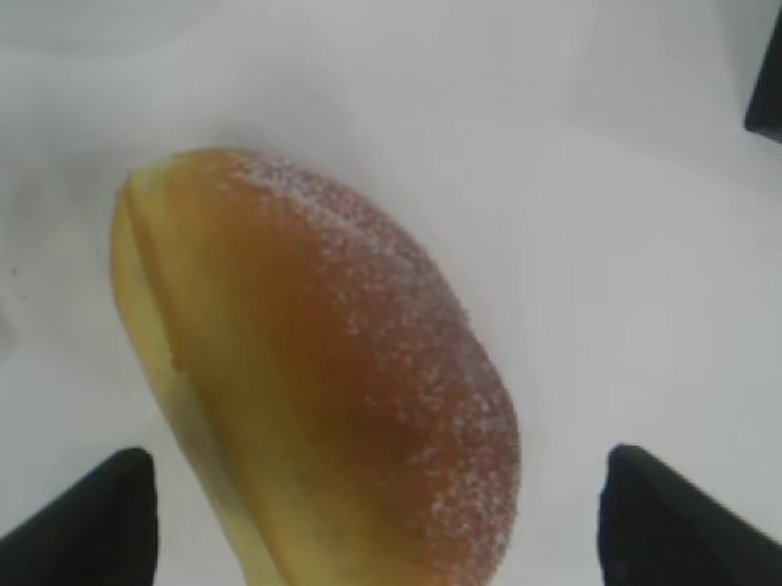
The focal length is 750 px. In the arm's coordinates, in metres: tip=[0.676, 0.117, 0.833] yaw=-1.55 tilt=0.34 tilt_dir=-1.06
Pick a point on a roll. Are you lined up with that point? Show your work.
Roll: pixel (319, 418)
Spot straight below the gripper: (372, 490)
Error right in the picture ≈ -0.009 m
Error up in the picture ≈ 0.013 m
Picture right, in the arm's axes = (cos(yaw), sin(yaw)) = (cos(-1.55), sin(-1.55)) = (0.021, -1.000)
Picture up, in the arm's axes = (-sin(yaw), cos(yaw)) = (1.000, 0.021)
Move = error right * picture right + error up * picture up = -0.009 * (0.021, -1.000) + 0.013 * (1.000, 0.021) = (0.013, 0.009) m
Goal = tip + move = (0.676, 0.117) + (0.013, 0.009) = (0.689, 0.126) m
Distance to move = sqrt(0.013^2 + 0.009^2) = 0.016 m
Lined up (within 0.02 m)? 0.016 < 0.02, so yes
